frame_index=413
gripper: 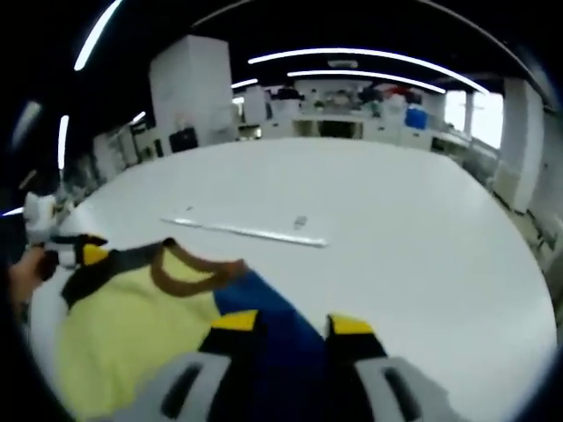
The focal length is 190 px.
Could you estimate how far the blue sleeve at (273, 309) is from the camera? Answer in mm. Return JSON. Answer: {"value_mm": 132}
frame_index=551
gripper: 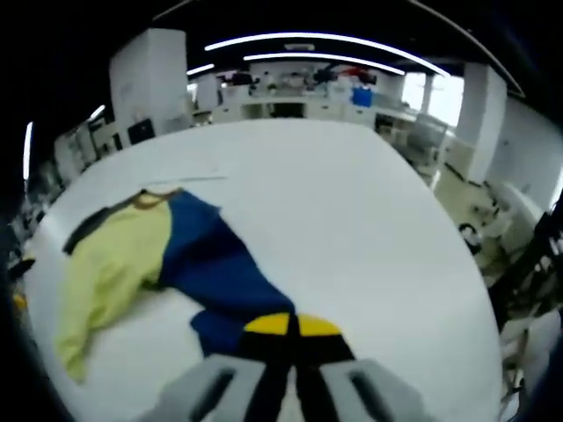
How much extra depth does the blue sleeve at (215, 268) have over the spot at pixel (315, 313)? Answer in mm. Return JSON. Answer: {"value_mm": 30}
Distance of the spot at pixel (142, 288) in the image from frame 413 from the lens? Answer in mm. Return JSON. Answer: {"value_mm": 155}
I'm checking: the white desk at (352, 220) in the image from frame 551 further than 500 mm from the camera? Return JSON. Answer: {"value": false}
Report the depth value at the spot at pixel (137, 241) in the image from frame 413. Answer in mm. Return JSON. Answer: {"value_mm": 239}
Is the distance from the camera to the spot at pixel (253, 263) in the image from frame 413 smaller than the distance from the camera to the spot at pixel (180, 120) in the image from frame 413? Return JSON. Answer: {"value": true}
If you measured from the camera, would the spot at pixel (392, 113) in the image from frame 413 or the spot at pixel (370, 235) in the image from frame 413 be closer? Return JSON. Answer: {"value": "spot at pixel (370, 235) in the image from frame 413"}
